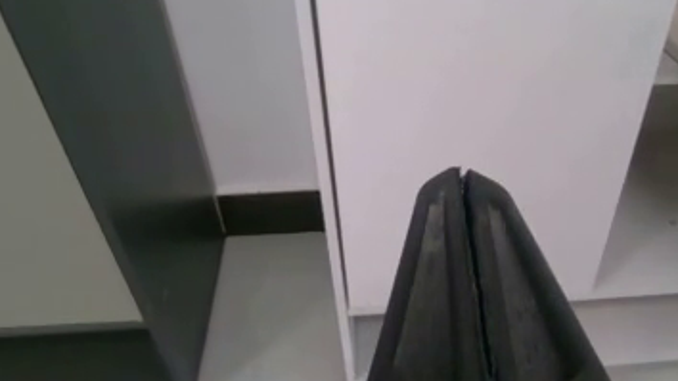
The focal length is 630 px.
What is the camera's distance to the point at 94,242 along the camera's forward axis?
0.636 meters

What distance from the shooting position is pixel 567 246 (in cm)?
65.0

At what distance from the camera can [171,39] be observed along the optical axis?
85.8 centimetres

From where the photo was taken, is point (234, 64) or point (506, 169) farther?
point (234, 64)

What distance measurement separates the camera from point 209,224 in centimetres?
97.4

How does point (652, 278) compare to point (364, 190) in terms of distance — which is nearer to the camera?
point (364, 190)

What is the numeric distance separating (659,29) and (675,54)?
17.0 cm

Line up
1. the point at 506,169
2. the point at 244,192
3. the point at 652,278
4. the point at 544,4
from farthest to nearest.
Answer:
the point at 244,192
the point at 652,278
the point at 506,169
the point at 544,4

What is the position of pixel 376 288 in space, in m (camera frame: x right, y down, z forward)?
(0.040, 0.107, 0.679)

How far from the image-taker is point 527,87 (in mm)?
517

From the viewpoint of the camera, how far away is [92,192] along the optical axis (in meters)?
0.606

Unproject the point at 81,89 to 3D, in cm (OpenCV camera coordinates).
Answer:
(-22.9, -9.0, 59.4)

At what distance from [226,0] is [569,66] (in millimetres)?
475

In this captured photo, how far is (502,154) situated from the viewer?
563 millimetres

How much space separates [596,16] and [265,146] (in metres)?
0.590

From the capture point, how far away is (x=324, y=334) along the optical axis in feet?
2.969

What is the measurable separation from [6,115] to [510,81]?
0.409 metres

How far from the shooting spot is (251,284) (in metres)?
0.978

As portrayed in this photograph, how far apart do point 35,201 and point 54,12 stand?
0.557 ft

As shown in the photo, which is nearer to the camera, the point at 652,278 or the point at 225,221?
the point at 652,278

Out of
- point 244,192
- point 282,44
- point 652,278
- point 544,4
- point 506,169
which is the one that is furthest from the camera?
point 244,192

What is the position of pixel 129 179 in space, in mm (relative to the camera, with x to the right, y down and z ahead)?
(-219, -11, 686)

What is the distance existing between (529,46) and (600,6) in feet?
0.199
